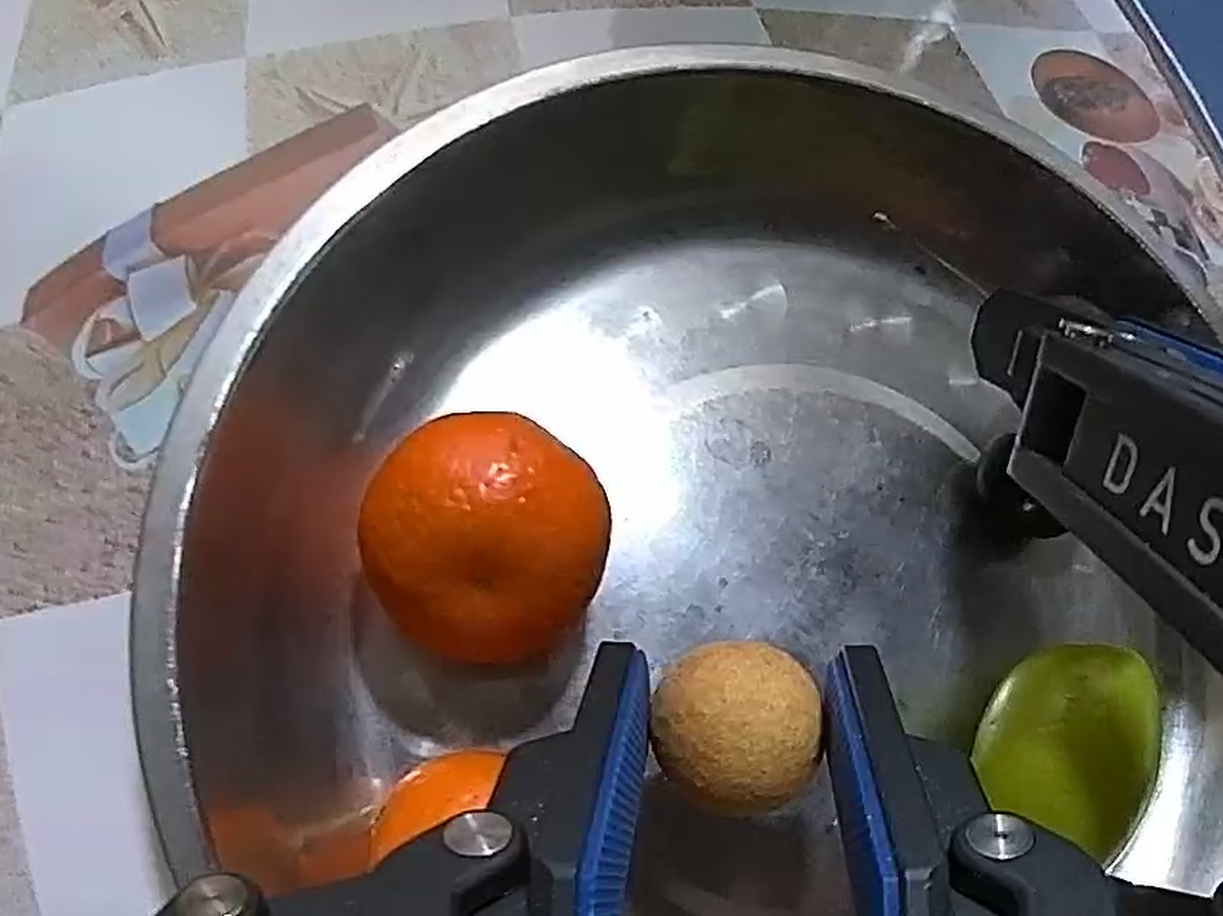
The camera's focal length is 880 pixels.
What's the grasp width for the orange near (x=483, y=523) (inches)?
1.5in.

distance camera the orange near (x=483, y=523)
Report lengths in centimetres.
12.2cm.

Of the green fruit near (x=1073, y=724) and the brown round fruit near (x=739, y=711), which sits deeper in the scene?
The green fruit.

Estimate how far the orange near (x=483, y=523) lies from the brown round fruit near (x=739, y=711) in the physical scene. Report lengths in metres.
0.044m.

